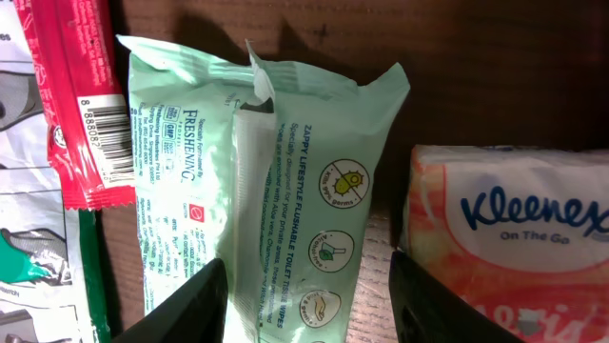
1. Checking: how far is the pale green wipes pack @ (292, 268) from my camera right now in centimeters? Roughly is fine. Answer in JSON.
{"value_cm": 8}
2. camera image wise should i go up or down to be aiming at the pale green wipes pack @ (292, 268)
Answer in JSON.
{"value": "up"}
